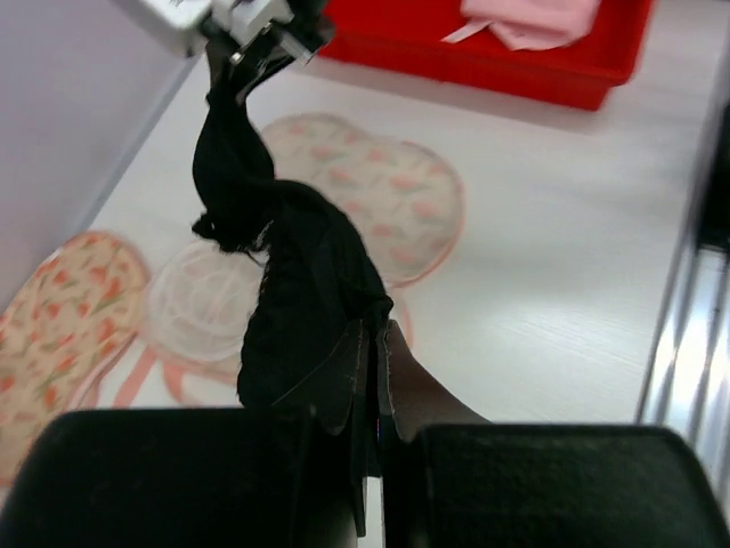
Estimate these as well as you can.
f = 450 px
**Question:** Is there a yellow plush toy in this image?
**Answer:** Nope

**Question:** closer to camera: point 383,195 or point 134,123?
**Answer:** Point 383,195

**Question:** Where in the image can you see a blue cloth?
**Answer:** I don't see any blue cloth in this image.

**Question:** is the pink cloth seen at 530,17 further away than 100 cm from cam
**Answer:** Nope

